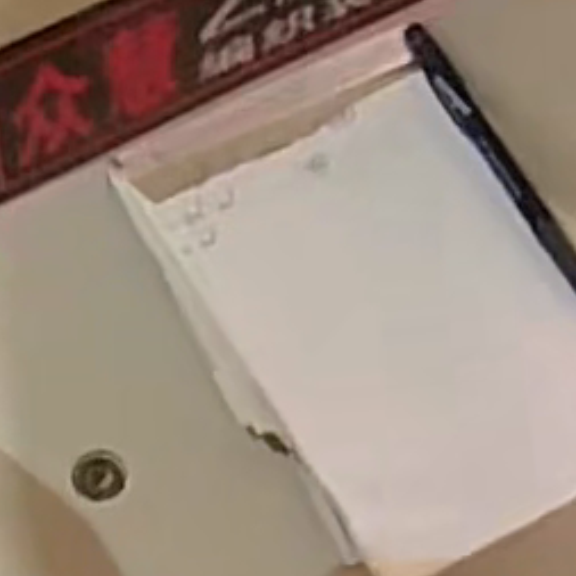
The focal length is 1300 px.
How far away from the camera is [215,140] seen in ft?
1.59

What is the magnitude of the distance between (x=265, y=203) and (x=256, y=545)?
12.8 cm

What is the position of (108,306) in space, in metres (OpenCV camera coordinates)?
(-0.063, 0.006, 0.456)

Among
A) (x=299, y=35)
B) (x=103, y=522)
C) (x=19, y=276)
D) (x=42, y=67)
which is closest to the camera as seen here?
(x=42, y=67)

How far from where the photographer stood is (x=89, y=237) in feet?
1.54

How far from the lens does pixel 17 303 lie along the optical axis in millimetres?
456

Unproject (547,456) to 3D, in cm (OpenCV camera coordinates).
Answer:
(8.2, 5.3, 42.3)

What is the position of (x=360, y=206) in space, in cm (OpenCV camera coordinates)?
(2.6, -3.0, 47.9)

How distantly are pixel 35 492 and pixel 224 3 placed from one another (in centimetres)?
20.3

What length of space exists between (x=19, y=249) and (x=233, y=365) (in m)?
0.09

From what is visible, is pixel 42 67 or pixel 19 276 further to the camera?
pixel 19 276

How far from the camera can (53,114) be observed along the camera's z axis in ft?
0.88

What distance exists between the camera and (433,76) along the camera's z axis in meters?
0.50

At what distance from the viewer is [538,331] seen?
454mm

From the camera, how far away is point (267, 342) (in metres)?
0.45

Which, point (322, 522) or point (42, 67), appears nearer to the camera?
point (42, 67)

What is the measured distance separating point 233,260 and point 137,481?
0.09 meters

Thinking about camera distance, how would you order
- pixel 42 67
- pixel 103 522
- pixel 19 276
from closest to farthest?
pixel 42 67, pixel 103 522, pixel 19 276

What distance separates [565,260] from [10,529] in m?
0.21

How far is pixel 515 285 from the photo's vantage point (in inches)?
18.23

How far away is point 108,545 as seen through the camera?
414mm

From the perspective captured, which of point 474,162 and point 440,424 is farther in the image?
point 474,162

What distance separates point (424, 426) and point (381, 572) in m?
0.05
